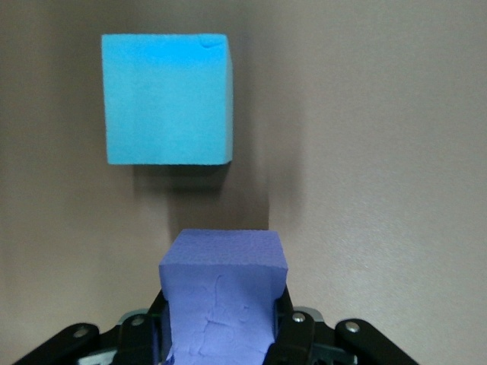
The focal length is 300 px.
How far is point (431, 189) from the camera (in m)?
0.19
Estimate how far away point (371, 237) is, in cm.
19.7
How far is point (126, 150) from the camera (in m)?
0.14
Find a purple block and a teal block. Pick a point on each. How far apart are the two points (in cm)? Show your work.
Purple block: at (222, 289), depth: about 13.5 cm
Teal block: at (168, 99), depth: about 13.8 cm
Offset across the image: about 9.1 cm
Depth offset = 13.8 - 13.5 = 0.3 cm
Total distance = sqrt(offset across the image^2 + depth offset^2) = sqrt(9.1^2 + 0.3^2) = 9.1 cm
